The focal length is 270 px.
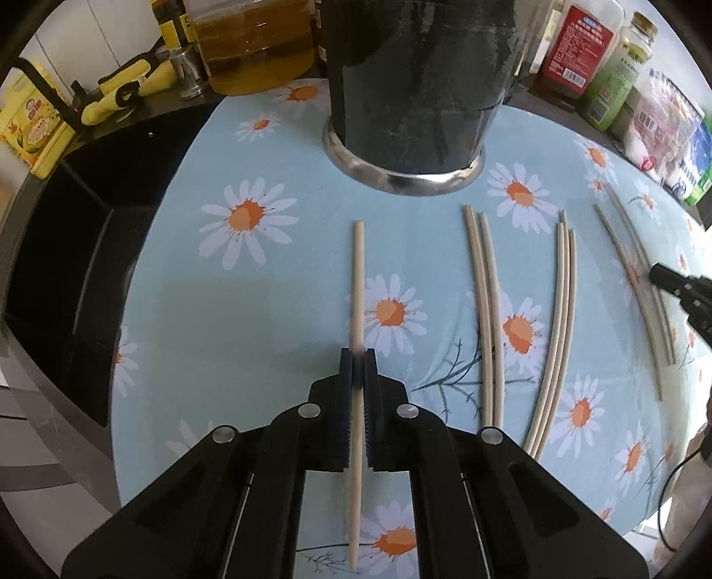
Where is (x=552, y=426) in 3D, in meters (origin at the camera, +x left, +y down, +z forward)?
(-0.115, 0.079, 0.114)

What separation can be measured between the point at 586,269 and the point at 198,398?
25.8 cm

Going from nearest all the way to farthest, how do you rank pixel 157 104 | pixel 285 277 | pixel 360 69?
pixel 360 69
pixel 285 277
pixel 157 104

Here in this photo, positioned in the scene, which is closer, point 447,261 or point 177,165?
point 447,261

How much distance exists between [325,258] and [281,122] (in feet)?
0.414

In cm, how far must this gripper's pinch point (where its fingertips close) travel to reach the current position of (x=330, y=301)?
3.2

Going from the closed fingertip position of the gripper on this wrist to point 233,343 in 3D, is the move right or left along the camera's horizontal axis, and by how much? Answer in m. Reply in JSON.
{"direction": "left", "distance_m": 0.063}

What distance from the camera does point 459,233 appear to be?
0.490 feet

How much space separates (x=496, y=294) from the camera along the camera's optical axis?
0.138m

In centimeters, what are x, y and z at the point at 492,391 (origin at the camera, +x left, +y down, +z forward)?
(-7.1, 5.3, 12.3)

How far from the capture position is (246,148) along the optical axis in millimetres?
172

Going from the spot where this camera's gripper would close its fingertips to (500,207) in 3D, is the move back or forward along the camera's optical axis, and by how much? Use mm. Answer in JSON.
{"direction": "forward", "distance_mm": 25}

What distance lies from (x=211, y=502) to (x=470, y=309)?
13.8cm

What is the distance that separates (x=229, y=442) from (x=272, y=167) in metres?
0.164

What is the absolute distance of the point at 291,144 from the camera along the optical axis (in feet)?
0.564

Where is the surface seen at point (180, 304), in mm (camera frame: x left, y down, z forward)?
(102, 9, 137)

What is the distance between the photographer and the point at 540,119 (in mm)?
188

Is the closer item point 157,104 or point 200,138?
point 200,138

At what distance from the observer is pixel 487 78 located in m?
0.084

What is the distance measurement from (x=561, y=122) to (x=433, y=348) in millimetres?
292

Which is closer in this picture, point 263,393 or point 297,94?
point 263,393

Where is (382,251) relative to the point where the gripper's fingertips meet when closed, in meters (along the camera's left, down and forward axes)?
(-0.015, -0.056, 0.016)

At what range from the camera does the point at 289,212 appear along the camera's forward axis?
154 millimetres

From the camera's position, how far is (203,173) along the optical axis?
0.166 m

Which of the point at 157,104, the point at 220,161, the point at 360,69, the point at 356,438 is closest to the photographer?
the point at 360,69

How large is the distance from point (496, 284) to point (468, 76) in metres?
0.109

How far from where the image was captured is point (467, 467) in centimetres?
5.6
